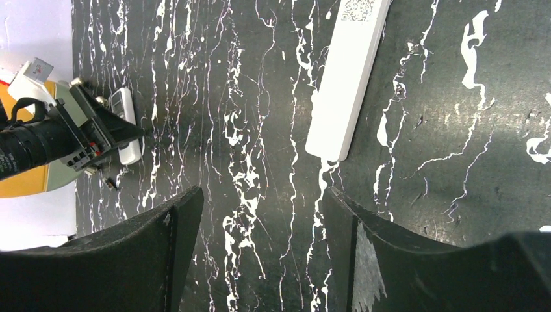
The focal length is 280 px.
- How much distance separates the camera from the point at <251, 38> (mm)?
- About 325 mm from the camera.
- I'd like the distance from the camera to the slim white bar-shaped remote near <345, 84>. Report lengths in mm.
- Approximately 236 mm.
- which one closer to camera, the point at <99, 169> or the point at <168, 179>?
- The point at <168, 179>, it seems.
- Tell me the distance between the point at <360, 36> and the slim white bar-shaped remote near <345, 84>. Report lengths in mm.
- Estimated: 39 mm.
